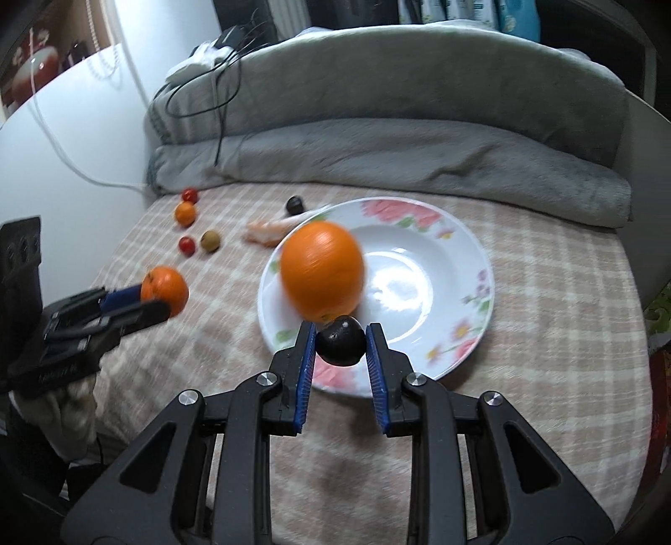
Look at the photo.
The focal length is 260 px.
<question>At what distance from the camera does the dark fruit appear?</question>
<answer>4.4 inches.</answer>
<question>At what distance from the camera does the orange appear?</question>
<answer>6.3 inches.</answer>
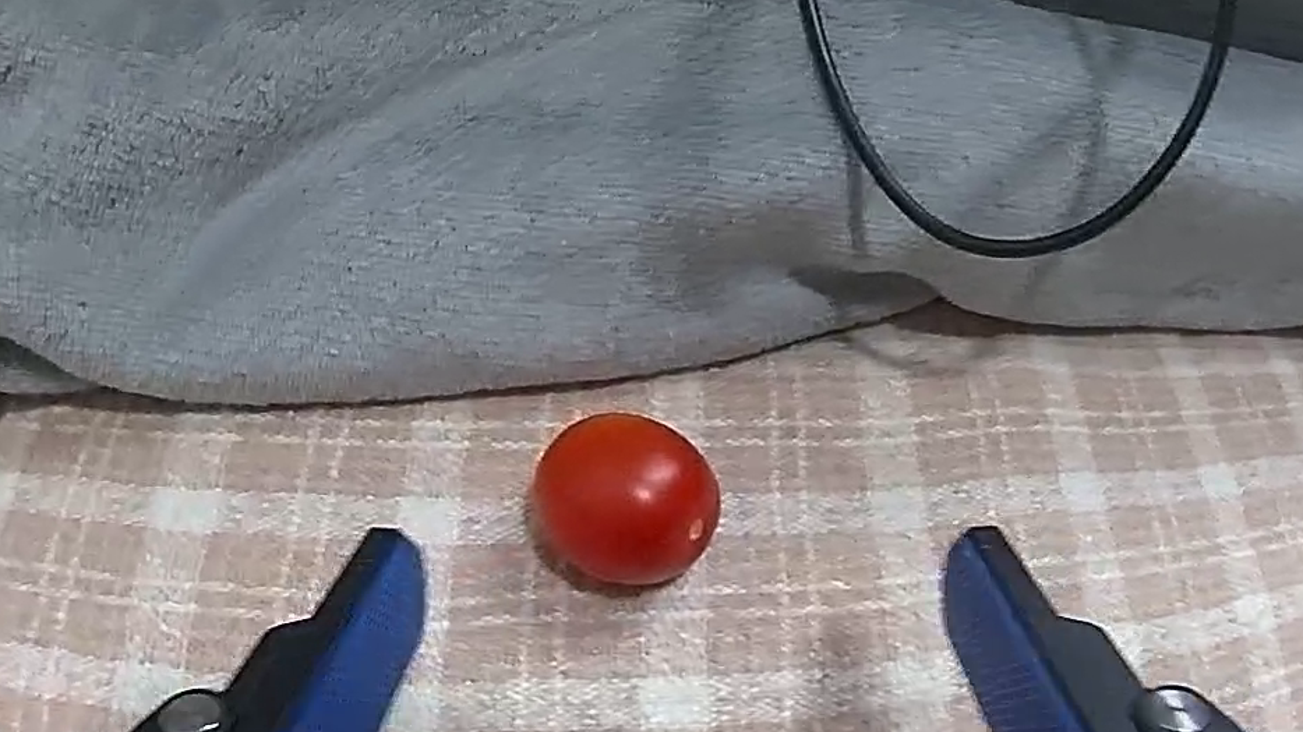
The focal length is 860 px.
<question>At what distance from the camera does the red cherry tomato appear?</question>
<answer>5.5 inches.</answer>
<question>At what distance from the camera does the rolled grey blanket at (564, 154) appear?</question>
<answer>6.4 inches.</answer>
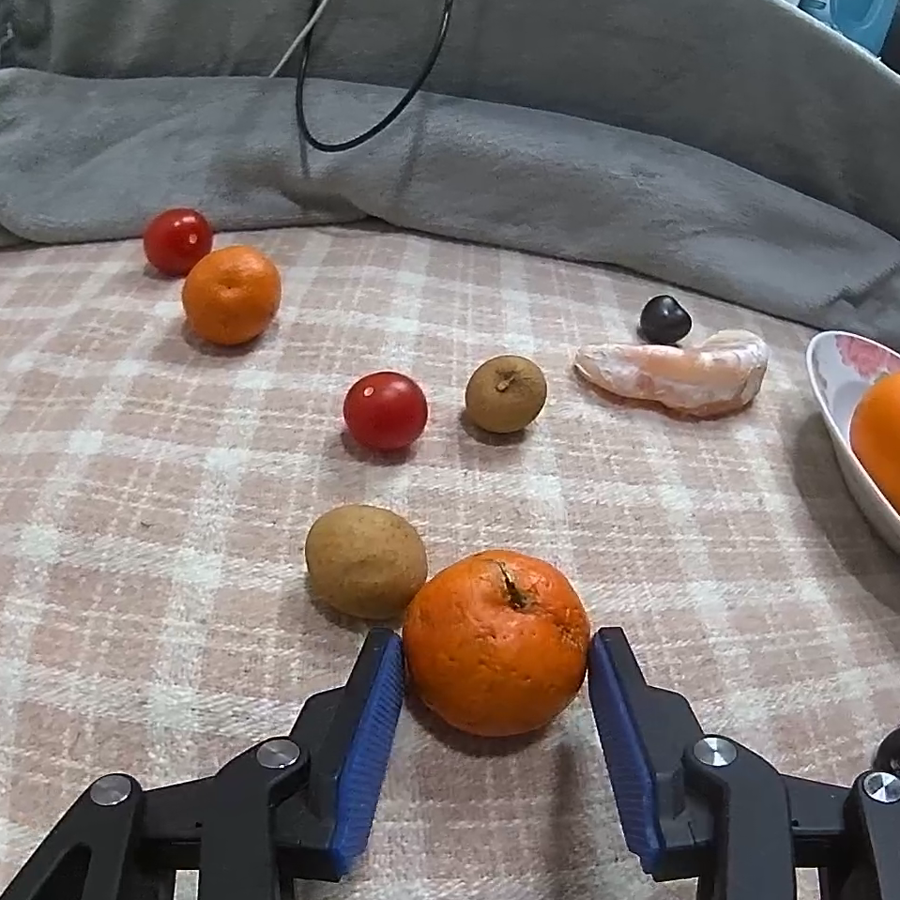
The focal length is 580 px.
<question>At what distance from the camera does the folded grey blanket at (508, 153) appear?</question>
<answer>9.8 inches.</answer>
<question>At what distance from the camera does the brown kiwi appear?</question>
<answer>4.9 inches.</answer>
